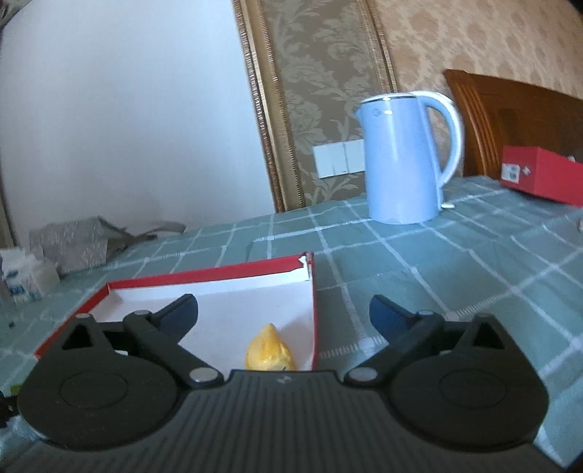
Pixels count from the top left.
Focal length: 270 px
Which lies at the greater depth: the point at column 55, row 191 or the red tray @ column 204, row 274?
That's the point at column 55, row 191.

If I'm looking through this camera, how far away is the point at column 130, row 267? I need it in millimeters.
Close to 511 mm.

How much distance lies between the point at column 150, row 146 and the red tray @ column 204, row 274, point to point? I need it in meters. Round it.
Around 0.63 m, point to point.

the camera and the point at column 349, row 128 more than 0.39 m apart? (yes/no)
Yes

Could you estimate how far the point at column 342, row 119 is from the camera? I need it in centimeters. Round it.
Somewhere near 70 cm.

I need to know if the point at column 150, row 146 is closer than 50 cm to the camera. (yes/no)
No

